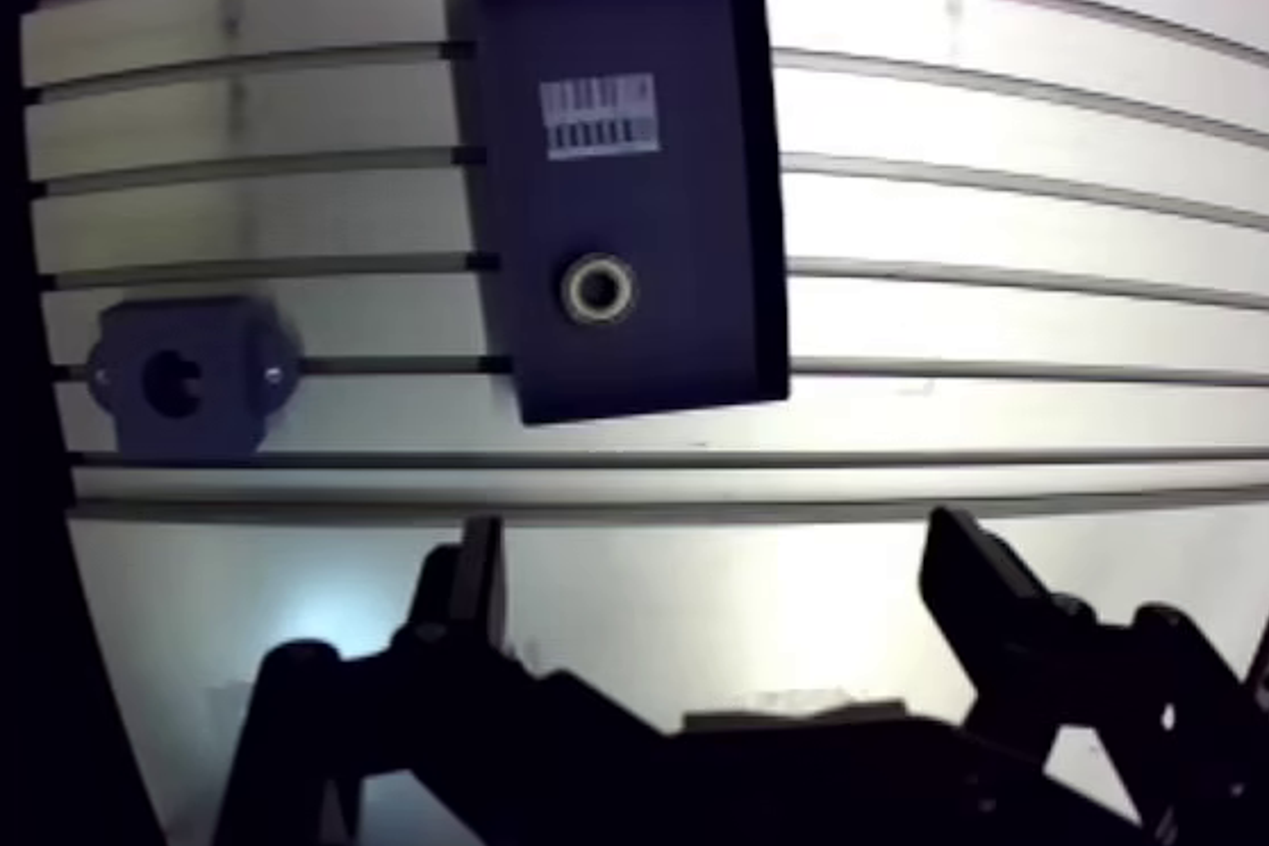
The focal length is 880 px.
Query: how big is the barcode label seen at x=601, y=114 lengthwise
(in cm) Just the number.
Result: 5
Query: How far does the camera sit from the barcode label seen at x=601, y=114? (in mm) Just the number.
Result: 372
